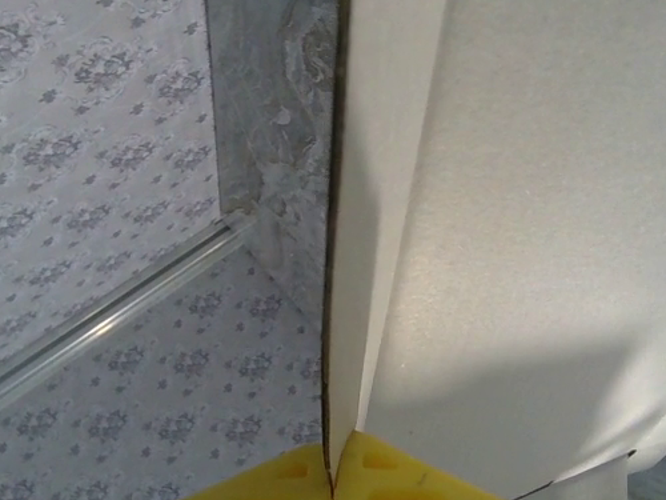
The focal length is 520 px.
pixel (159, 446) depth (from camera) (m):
0.656
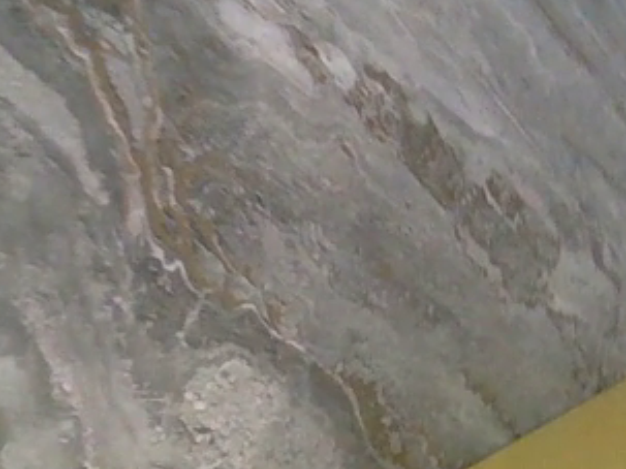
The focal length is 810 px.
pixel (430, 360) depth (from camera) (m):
0.253
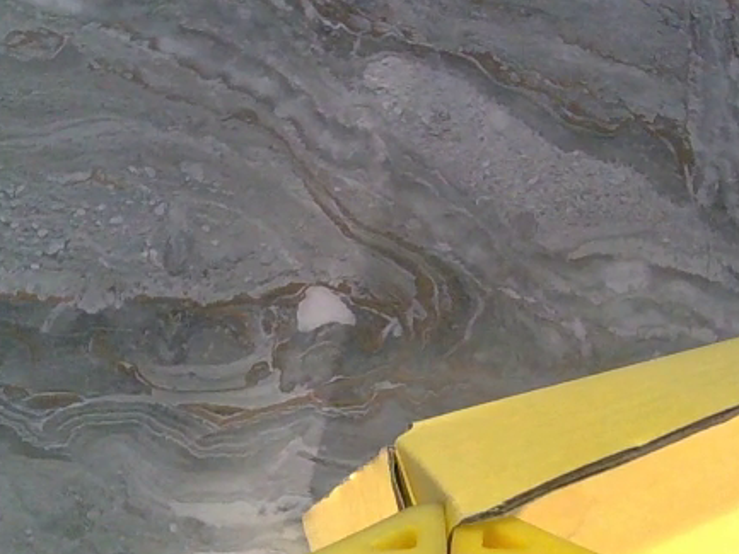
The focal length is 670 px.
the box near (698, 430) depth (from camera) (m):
0.102
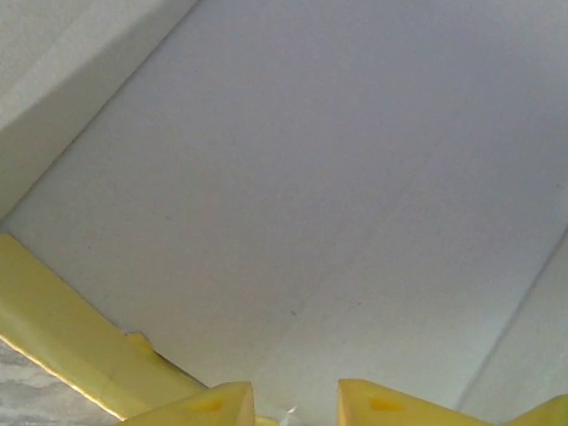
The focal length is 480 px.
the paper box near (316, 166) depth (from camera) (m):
0.135
